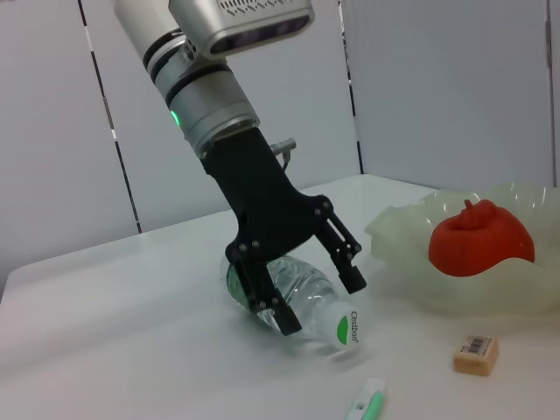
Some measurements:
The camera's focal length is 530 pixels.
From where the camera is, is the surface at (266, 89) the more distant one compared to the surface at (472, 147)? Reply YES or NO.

YES.

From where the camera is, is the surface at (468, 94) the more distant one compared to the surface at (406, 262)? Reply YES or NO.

YES.

